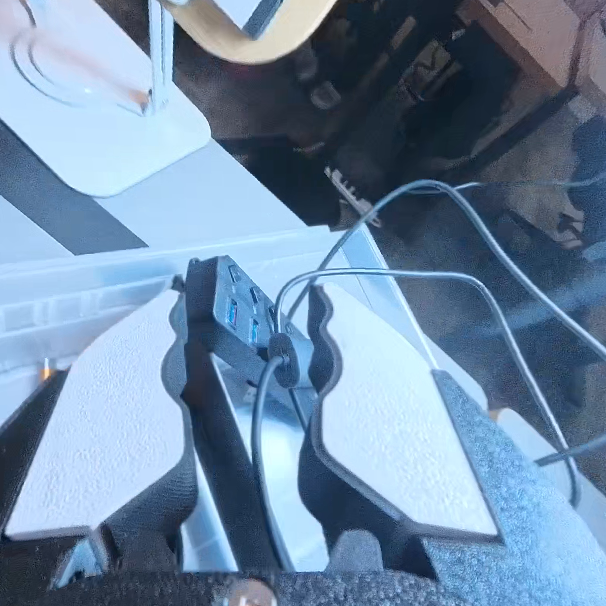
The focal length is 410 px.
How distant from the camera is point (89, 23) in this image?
36.9 centimetres

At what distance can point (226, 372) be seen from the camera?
0.816 feet

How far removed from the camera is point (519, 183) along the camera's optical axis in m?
2.588

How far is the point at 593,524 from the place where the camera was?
46.2 cm

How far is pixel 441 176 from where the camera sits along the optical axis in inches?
80.37

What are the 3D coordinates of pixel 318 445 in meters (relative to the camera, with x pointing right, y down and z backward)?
(0.002, 0.026, -0.075)

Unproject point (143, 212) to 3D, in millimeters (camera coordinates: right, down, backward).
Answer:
(-134, -74, -327)

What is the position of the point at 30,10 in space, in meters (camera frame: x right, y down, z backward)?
(-0.241, -0.255, -0.341)

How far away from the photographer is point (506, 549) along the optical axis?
0.203 ft

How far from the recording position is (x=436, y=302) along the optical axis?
173.4 centimetres

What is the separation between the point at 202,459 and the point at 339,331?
19.1cm

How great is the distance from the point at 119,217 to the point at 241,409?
17.9 cm

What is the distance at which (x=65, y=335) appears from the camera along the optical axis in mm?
221

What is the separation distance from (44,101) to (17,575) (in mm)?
374

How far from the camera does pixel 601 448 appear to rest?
1.913m
